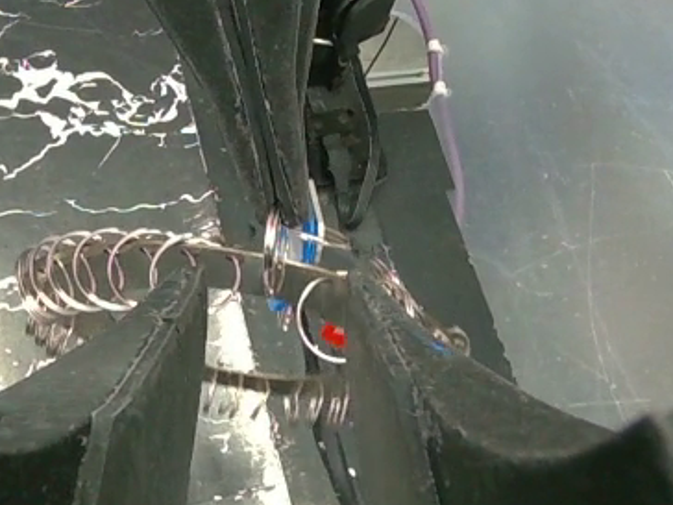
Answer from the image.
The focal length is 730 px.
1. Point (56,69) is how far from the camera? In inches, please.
17.8 inches.
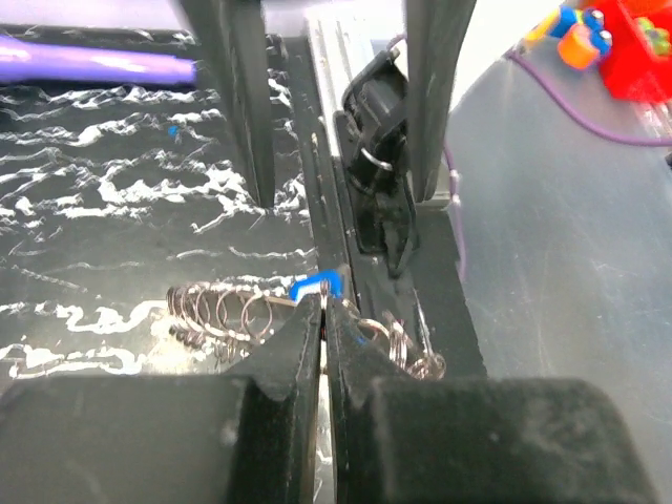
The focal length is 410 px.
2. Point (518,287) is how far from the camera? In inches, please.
18.2 inches.
